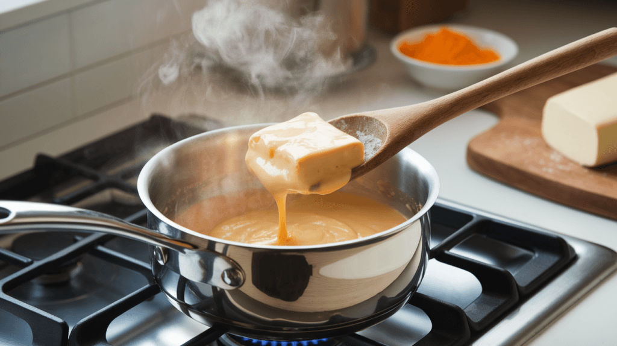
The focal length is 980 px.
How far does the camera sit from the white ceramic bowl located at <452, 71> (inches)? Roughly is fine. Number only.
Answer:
34
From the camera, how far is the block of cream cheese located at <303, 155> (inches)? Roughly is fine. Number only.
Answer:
22
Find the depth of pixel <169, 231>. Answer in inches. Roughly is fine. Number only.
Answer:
19
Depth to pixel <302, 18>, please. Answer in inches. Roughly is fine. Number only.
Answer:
34
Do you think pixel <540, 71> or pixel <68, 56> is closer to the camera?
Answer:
pixel <540, 71>
